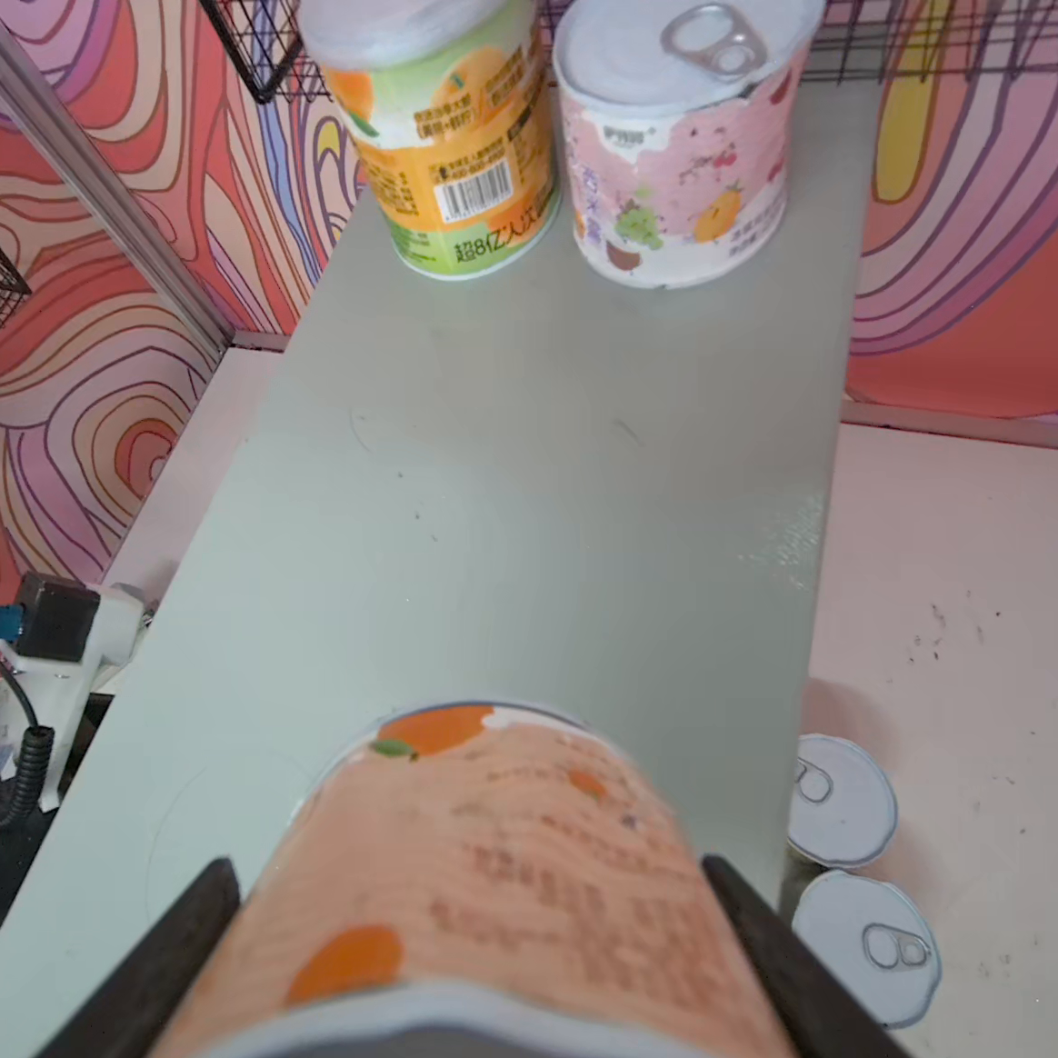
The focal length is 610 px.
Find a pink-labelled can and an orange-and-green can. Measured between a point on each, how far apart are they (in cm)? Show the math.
Pink-labelled can: at (677, 74), depth ≈ 17.3 cm
Orange-and-green can: at (434, 70), depth ≈ 18.5 cm
Offset across the image ≈ 7.0 cm
Depth offset = 18.5 - 17.3 = 1.2 cm
Total distance = sqrt(offset across the image^2 + depth offset^2) = sqrt(7.0^2 + 1.2^2) = 7.1 cm
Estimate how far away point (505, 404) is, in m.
0.219
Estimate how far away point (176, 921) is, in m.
0.080
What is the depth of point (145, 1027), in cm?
6.4
